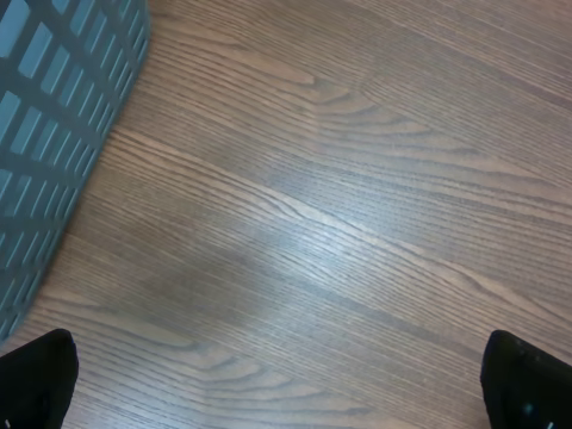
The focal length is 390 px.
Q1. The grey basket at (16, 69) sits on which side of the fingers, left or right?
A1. For the grey basket at (16, 69), it's left.

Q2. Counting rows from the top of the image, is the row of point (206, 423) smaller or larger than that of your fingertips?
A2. The row number is larger for point (206, 423).

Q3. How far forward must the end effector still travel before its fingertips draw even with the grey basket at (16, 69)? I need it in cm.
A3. About 11.8cm, forward only.

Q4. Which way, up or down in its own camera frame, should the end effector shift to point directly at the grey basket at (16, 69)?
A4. Needs to go up.

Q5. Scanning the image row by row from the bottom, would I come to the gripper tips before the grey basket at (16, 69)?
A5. Yes.

